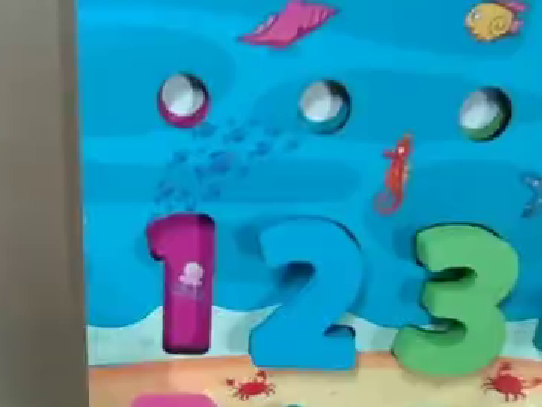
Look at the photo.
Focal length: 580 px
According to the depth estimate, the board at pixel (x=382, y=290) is 149 millimeters from the camera.
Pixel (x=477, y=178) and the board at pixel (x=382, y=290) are 35 millimeters apart.
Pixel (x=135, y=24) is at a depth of 131 millimeters.
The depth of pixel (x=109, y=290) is 143 millimeters.
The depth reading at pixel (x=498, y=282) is 146 millimeters.
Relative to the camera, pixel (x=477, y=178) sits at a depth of 146 millimeters.
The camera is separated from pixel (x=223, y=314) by 147 millimeters.
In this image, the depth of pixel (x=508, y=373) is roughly 157 millimeters.
